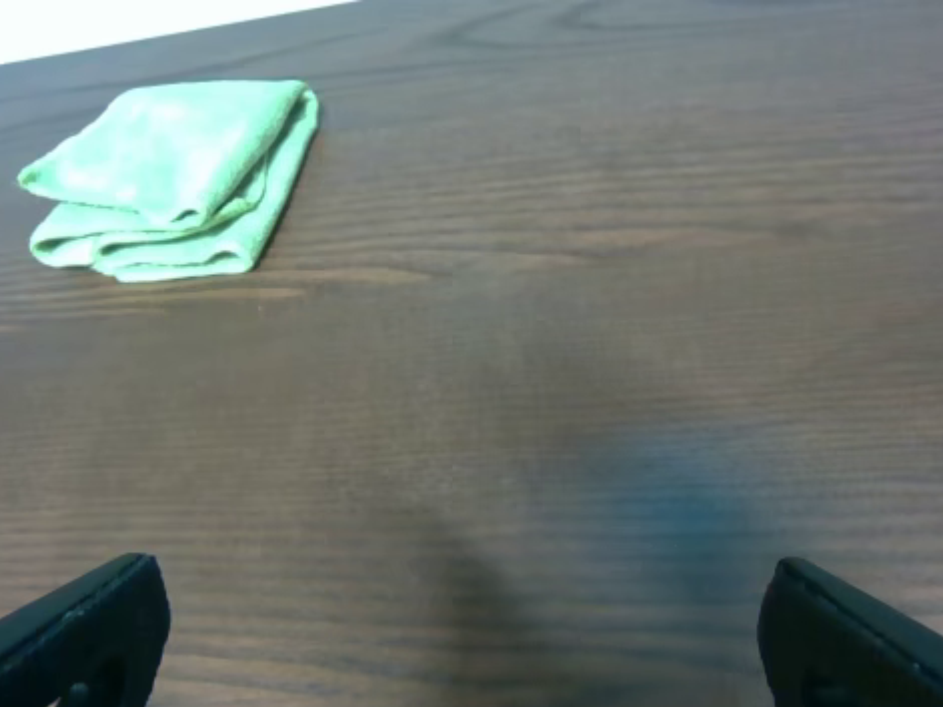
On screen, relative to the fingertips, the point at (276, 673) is lower.
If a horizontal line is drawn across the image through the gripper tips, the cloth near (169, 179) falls above it.
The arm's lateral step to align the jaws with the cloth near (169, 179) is 15 centimeters left.
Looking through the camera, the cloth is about 34 centimeters away.
